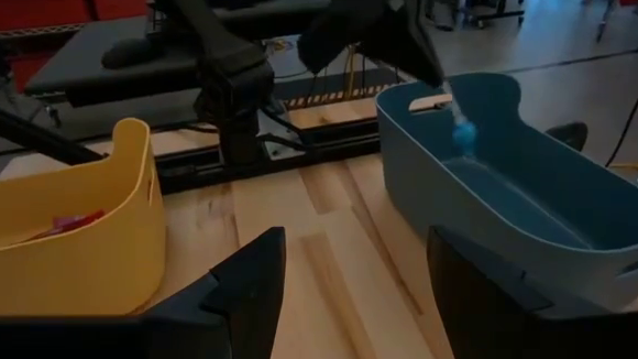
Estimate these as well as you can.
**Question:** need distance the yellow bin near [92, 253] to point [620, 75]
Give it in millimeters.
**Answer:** 3620mm

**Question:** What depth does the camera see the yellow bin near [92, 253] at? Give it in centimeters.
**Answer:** 25.6cm

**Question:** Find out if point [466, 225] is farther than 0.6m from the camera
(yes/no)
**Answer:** No

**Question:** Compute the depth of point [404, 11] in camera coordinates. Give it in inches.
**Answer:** 10.5in

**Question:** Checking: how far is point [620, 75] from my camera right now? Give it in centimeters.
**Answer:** 274.5cm

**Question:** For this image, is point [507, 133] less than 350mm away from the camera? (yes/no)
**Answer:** No

